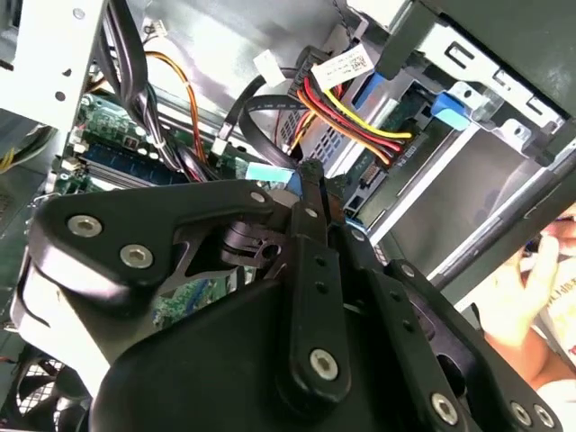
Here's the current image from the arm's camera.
Please estimate how far the surface at (456, 302) lies from the surface at (416, 397). Report lengths in m. Leave out the unit.
0.166
Need to know how much deeper the surface at (456, 302) is than the surface at (90, 280). Report lengths in m. Leave out the unit.
0.146
Find the distance between the surface at (90, 280) and the surface at (352, 292). Report lengths in m. Leave out the unit.
0.068
Camera distance of the surface at (416, 397) (m)? Leave out the unit.
0.064
Distance from camera: which is greater, the surface at (511, 138) or the surface at (251, 362)?
surface at (511, 138)
Find the depth of the surface at (352, 292). Report lengths in m. Leave out the unit.
0.103
distance camera the surface at (252, 253)
Report lengths in m. Leave out the unit.
0.113
